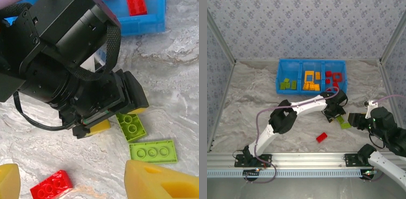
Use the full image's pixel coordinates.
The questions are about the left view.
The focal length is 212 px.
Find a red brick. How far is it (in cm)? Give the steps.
Position in the image: (51, 186)
Opposite edges: (44, 179), (56, 198)
Apparent span = sqrt((56 - 44)^2 + (198 - 179)^2) = 22 px
Physical span: about 3.6 cm
Distance = focal length * physical span / apparent span = 212 * 3.6 / 22 = 34.7 cm
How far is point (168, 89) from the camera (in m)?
0.35
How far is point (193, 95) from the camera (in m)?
0.33
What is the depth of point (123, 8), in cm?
43.9
